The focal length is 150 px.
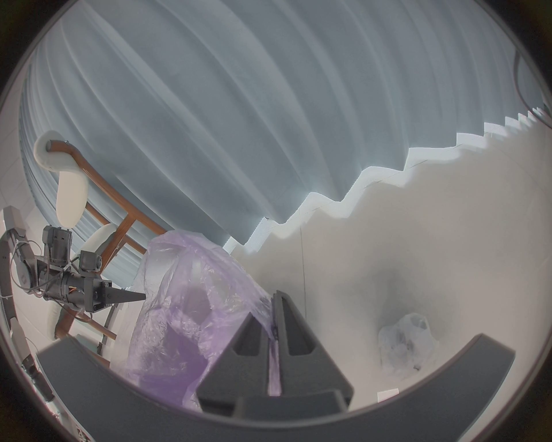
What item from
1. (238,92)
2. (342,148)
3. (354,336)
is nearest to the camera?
(354,336)

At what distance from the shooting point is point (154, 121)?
0.29m

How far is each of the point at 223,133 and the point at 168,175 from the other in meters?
0.21

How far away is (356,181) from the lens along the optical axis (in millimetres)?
455

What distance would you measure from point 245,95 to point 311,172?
27.5cm

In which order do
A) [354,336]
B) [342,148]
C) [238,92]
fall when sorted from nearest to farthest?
[354,336], [238,92], [342,148]

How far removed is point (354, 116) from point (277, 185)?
28.5 centimetres

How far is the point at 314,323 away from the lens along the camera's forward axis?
264 mm

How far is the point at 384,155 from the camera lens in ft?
1.18

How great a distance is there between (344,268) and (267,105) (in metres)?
0.42

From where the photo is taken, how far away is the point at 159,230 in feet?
1.23

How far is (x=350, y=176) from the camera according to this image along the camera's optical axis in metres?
0.42

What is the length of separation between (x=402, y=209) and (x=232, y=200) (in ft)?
1.64

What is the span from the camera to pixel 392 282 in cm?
22.8

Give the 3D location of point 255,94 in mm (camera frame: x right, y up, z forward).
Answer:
(-47, 302, 286)

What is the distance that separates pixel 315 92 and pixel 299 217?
362 mm

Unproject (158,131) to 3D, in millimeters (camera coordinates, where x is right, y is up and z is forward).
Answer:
(-329, 252, 309)

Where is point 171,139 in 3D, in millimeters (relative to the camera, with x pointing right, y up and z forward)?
(-292, 230, 332)

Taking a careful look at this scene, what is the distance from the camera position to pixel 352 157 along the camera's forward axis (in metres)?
0.38

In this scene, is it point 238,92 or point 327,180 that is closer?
point 238,92

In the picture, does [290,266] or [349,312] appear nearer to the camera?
[349,312]

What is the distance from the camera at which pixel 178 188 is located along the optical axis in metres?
0.42
